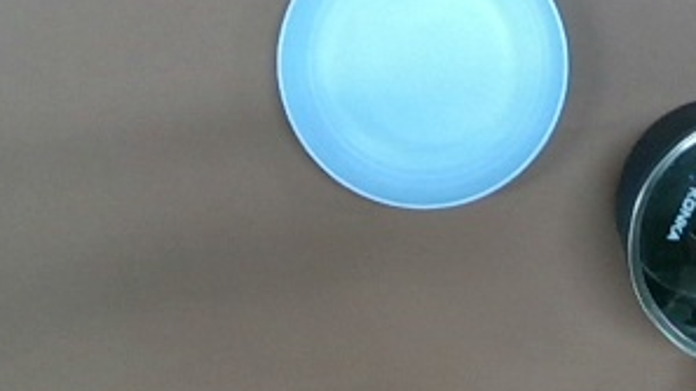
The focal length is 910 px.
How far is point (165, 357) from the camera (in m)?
0.666
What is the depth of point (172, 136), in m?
0.650
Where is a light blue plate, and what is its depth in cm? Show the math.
Pixel: (425, 43)
Opposite edges: (277, 63), (568, 63)
Size in the image = 568 - 277 = 291 px
Physical size ≈ 20.0 cm
Depth = focal length · physical size / size in the image = 910 · 20.0 / 291 = 62.5 cm
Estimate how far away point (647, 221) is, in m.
0.596
